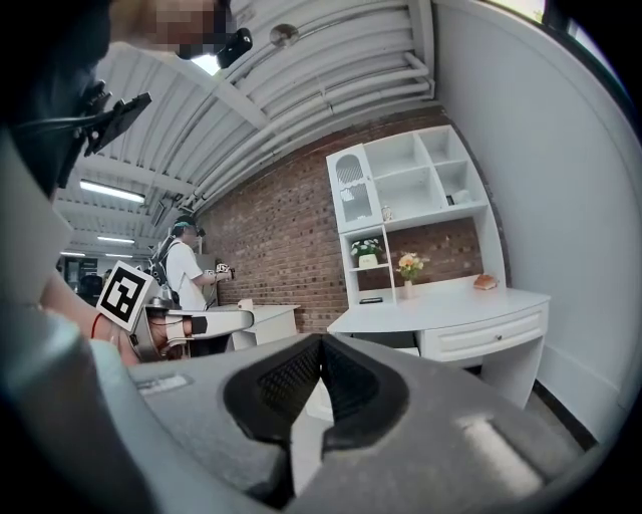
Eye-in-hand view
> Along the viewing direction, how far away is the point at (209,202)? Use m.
2.378 m
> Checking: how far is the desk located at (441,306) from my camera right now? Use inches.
24.4 in
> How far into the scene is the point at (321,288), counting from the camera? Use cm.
137.8 cm
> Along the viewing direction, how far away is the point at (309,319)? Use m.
1.406 m
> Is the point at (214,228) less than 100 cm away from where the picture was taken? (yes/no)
no
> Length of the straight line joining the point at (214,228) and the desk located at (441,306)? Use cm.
304.6 cm
